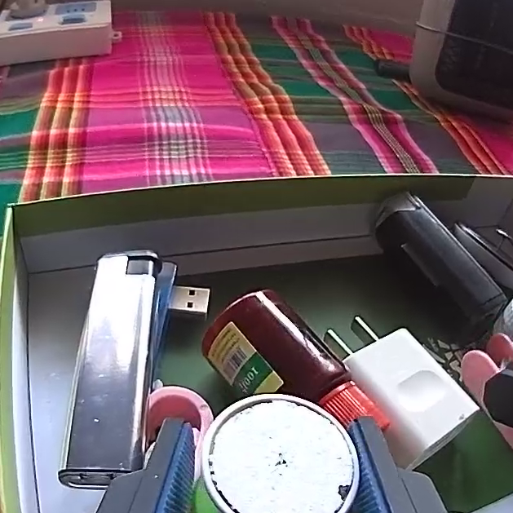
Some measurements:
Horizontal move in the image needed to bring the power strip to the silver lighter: right.
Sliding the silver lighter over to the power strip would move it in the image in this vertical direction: up.
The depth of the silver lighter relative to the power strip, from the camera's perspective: closer.
